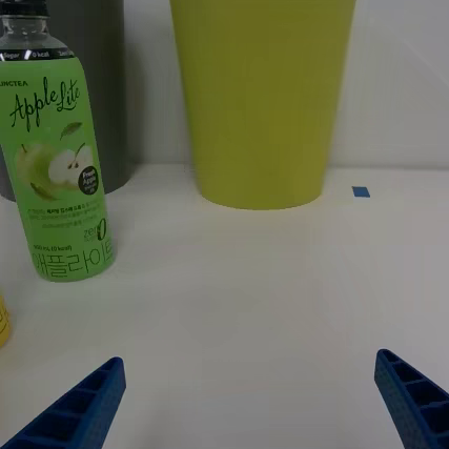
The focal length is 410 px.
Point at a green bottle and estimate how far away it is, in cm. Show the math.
Position in the image: (58, 135)
Opposite edges: (24, 0), (70, 281)
Size in pixels = √((70 - 24)² + (281 - 0)²) = 285 px
True size ≈ 19.3 cm
Depth = focal length · true size / size in pixels = 410 · 19.3 / 285 = 27.8 cm
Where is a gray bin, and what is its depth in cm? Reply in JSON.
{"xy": [100, 78], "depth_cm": 44.4}
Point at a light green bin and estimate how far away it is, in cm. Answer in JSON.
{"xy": [264, 82], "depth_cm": 39.0}
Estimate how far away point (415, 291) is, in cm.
32.0
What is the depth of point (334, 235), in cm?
40.6
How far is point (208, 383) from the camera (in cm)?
23.5
